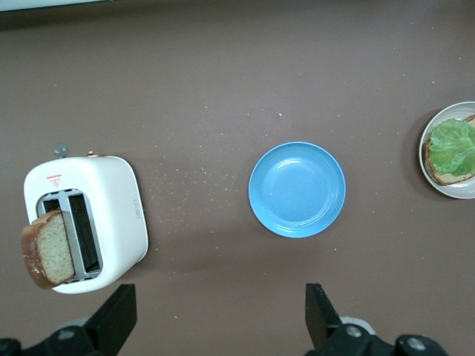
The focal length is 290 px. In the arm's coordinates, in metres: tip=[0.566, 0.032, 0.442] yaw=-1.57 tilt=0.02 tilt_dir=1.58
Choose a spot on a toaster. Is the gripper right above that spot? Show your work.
Toaster: pixel (112, 215)
Going straight down, the gripper lands at: (240, 191)
Offset right in the picture ≈ -0.208 m
Offset up in the picture ≈ -0.018 m
Picture right, in the arm's axes = (cos(yaw), sin(yaw)) = (cos(-1.57), sin(-1.57)) = (0.001, -1.000)
Picture up, in the arm's axes = (-sin(yaw), cos(yaw)) = (1.000, 0.001)
Move = offset right · picture right + offset up · picture up = -0.208 · (0.001, -1.000) + (-0.018) · (1.000, 0.001) = (-0.018, 0.208) m
Target = tip + move = (0.566, 0.032) + (-0.018, 0.208) = (0.548, 0.240) m
Distance to move = √((-0.018)² + 0.208²) = 0.209 m
Lined up (within 0.02 m)? 0.209 ≥ 0.02, so no
